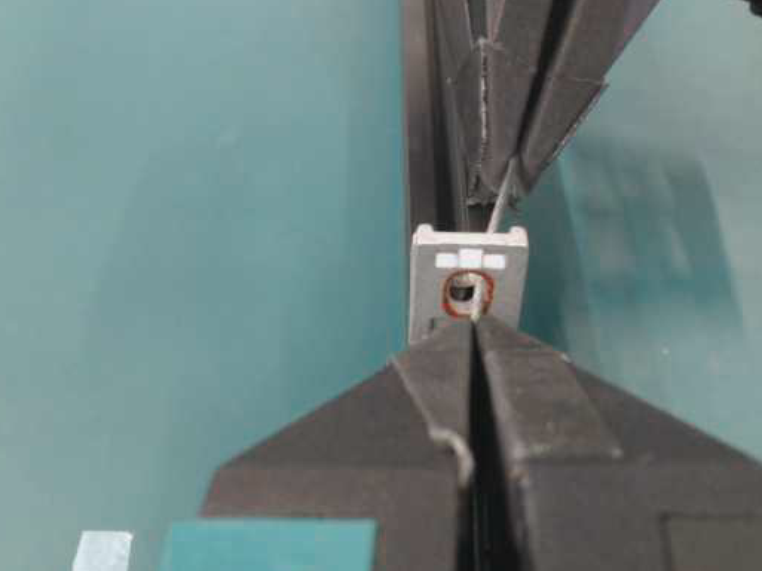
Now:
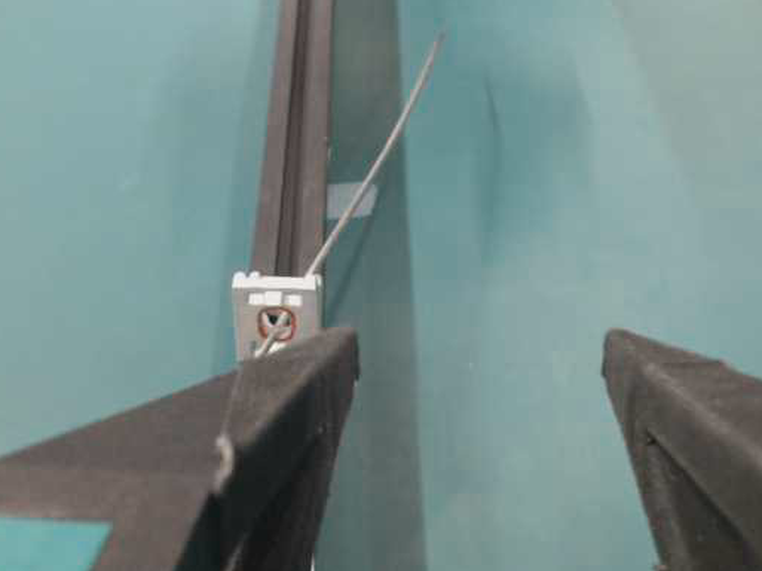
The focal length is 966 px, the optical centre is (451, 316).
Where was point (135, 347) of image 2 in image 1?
[254, 330]
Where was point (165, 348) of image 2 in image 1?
[291, 331]
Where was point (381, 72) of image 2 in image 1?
out of view
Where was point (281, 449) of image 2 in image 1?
on the gripper
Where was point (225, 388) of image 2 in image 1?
on the gripper
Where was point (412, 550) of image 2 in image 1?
out of view
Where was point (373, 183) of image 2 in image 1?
hidden
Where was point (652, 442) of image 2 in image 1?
on the gripper
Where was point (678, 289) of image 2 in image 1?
out of view
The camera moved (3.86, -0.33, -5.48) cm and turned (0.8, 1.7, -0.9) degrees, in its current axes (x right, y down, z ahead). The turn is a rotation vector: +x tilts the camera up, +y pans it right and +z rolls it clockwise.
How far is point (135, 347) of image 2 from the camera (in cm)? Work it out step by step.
Same point in image 1: (254, 330)
Lens distortion: small
Without the rotation = (254, 330) rotated by (-0.8, -1.7, 0.9) degrees = (224, 340)
Parallax in x = 224 - 135 = 89 px
Pixels from centre = 224 - 451 = -227 px
Depth = (focal length * move right - pixels from centre * move ahead) / parallax = (966 * 3.86 - (-227) * (-5.48)) / 89 = (3728.76 - 1243.96) / 89 = 2484.8 / 89 = 27.9 cm
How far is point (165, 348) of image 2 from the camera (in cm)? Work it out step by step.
Same point in image 1: (291, 331)
Lens distortion: small
Without the rotation = (291, 331) rotated by (-0.8, -1.7, 0.9) degrees = (261, 342)
Parallax in x = 261 - 165 = 96 px
Pixels from centre = 261 - 451 = -190 px
Depth = (focal length * move right - pixels from centre * move ahead) / parallax = (966 * 3.86 - (-190) * (-5.48)) / 96 = (3728.76 - 1041.2) / 96 = 2687.56 / 96 = 28.0 cm
